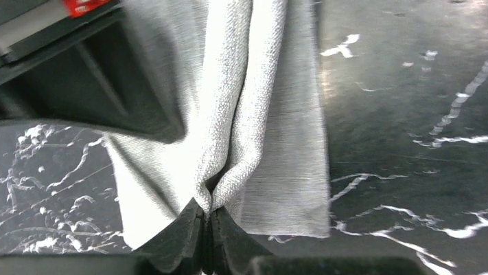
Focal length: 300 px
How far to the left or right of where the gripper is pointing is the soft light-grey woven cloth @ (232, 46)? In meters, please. That's 0.012 meters to the right.
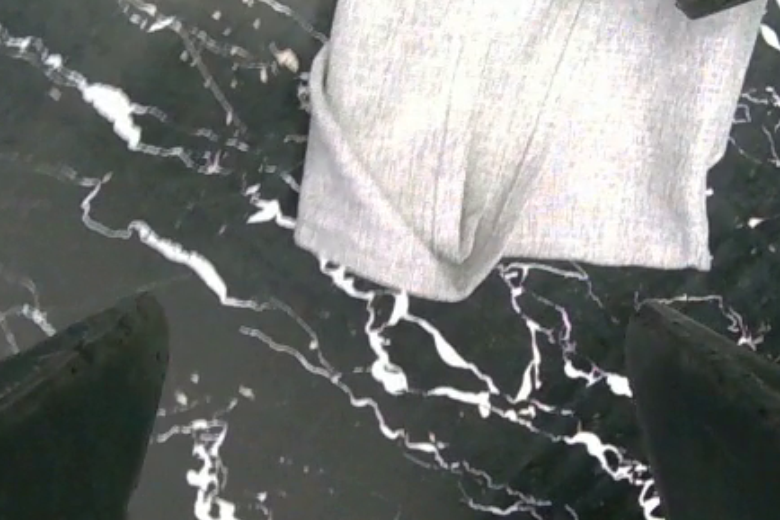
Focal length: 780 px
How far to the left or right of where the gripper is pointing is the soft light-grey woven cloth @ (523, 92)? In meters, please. That's 0.049 meters to the right.
